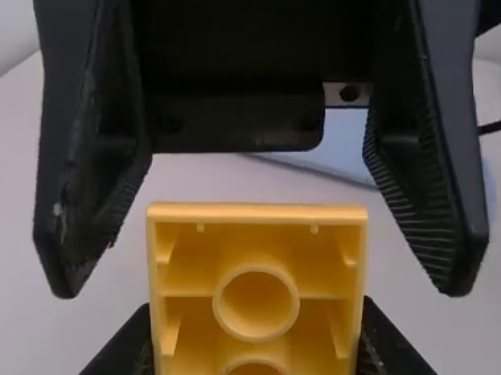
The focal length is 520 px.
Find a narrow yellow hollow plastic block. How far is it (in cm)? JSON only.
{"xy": [257, 285], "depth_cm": 8.1}
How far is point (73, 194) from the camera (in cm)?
8.0
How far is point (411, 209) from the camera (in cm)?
10.0
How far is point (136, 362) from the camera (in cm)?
7.0
